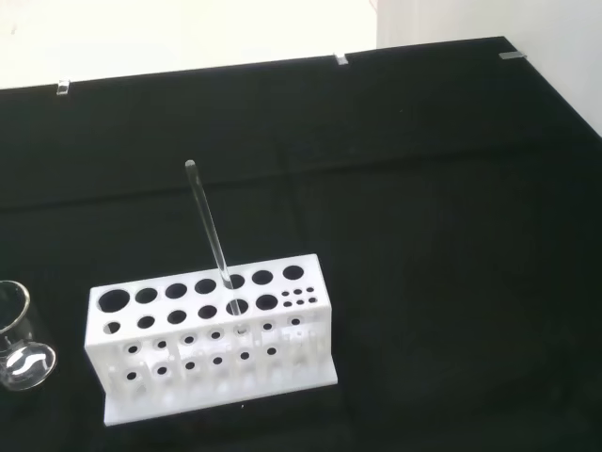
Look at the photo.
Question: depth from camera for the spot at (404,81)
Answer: 1.023 metres

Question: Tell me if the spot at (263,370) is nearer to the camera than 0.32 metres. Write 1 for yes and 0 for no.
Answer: 0

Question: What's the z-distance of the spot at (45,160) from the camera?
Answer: 0.865 metres

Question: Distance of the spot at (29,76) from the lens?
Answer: 2.536 metres

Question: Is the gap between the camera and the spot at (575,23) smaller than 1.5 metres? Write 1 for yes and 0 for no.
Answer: 1

